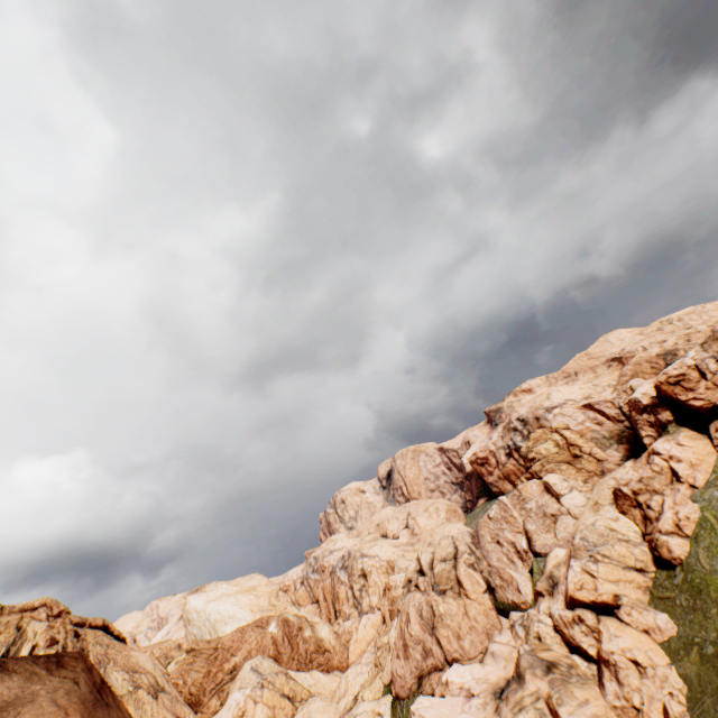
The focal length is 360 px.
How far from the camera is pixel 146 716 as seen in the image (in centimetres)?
3438

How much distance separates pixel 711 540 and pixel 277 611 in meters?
61.2

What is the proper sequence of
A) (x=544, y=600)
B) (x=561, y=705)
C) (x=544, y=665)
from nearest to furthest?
(x=561, y=705) < (x=544, y=665) < (x=544, y=600)

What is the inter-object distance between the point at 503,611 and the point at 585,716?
38.7ft

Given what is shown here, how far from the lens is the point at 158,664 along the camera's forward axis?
45.9 metres

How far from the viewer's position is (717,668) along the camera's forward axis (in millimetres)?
17406

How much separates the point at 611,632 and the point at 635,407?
1779cm

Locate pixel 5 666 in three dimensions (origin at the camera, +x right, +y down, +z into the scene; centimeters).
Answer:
(-106, 93, 108)

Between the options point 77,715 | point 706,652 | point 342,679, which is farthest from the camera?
point 342,679

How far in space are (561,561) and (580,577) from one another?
393cm

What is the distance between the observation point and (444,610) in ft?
105

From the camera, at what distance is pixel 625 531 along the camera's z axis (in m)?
26.5

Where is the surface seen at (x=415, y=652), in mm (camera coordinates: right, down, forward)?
(4927, 25512, 31219)

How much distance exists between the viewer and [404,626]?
33.6m

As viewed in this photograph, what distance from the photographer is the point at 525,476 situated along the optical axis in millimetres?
39125

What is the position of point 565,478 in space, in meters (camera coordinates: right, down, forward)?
(19.84, 11.45, 34.41)

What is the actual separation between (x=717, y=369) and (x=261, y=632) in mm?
58302

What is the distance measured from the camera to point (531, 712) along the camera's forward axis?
821 inches

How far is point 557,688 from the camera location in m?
20.8

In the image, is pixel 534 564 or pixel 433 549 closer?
pixel 534 564

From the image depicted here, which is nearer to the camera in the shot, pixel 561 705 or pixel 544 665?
pixel 561 705

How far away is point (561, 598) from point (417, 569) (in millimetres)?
16095

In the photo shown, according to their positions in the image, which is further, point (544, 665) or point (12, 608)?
point (12, 608)
